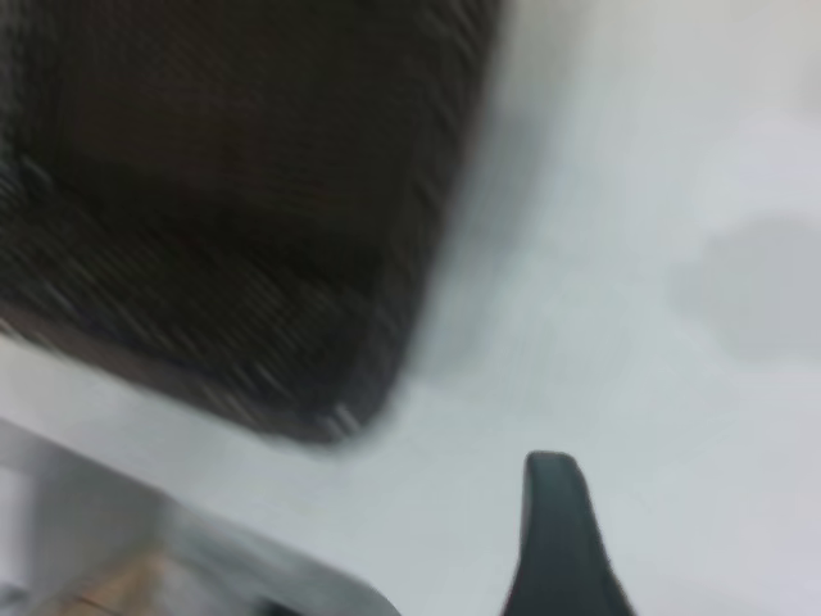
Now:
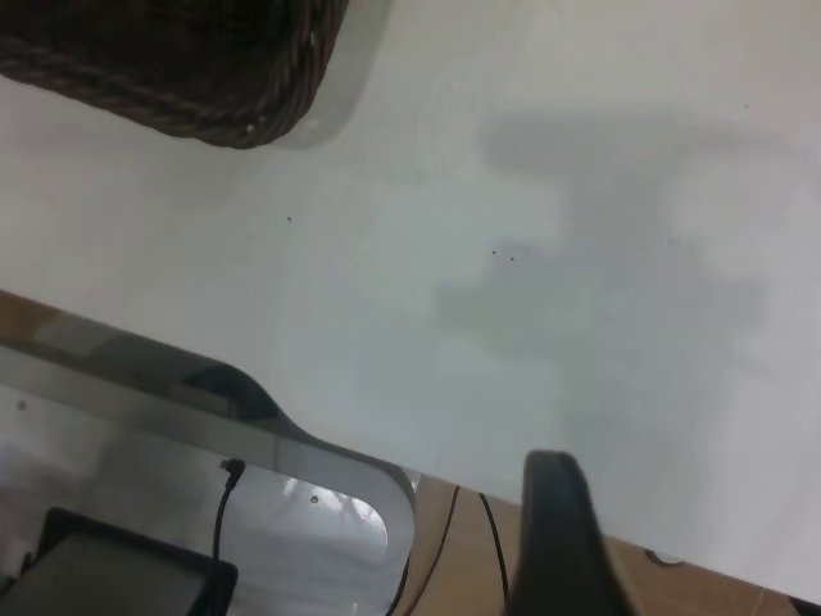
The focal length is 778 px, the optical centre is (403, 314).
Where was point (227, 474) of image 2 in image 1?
hidden
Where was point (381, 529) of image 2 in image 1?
out of view
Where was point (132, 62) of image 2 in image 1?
[228, 344]
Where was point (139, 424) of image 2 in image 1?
hidden
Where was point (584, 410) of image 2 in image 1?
out of view
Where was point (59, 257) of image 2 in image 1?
[210, 466]
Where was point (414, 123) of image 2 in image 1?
[541, 351]
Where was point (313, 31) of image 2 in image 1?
[383, 335]
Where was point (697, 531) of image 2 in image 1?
out of view
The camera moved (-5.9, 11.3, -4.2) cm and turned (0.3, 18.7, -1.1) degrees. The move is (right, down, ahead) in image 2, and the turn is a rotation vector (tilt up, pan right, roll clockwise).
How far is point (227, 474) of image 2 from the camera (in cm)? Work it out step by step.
In image 1: hidden, so can't triangulate
Depth ≈ 75.0 cm
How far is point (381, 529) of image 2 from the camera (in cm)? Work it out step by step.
In image 1: out of view, so can't triangulate
Depth ≈ 75.6 cm
